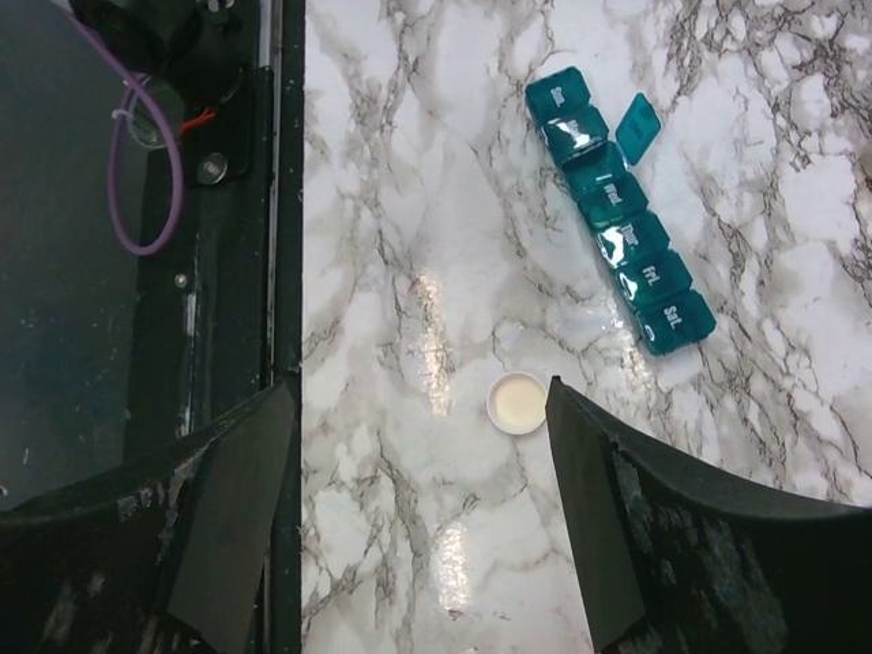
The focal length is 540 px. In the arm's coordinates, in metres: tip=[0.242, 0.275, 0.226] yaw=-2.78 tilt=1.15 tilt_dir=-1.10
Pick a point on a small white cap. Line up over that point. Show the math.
Small white cap: at (515, 398)
Going straight down, the gripper lands at: (514, 440)
Gap right in the image ≈ 0.003 m
Gap up in the image ≈ 0.027 m
Image right, in the arm's axes = (cos(yaw), sin(yaw)) = (cos(-2.78), sin(-2.78)) = (-0.935, -0.354)
Image up, in the arm's axes = (-sin(yaw), cos(yaw)) = (0.354, -0.935)
Move = gap right × image right + gap up × image up = 0.003 × (-0.935, -0.354) + 0.027 × (0.354, -0.935) = (0.007, -0.026) m
New position = tip + move = (0.242, 0.275) + (0.007, -0.026) = (0.249, 0.249) m
Distance to move = √(0.007² + (-0.026)²) = 0.027 m
Lined up already (within 0.02 m)? 0.027 ≥ 0.02, so no
